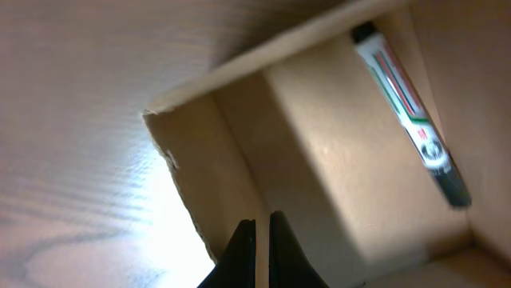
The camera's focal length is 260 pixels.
Question: Give me the width of the marker, please.
Answer: 0.017 metres

Question: please estimate depth for the box
a. 0.176 metres
b. 0.097 metres
Answer: a.

Question: Distance of the marker from the lens?
a. 0.160 metres
b. 0.111 metres
Answer: a.

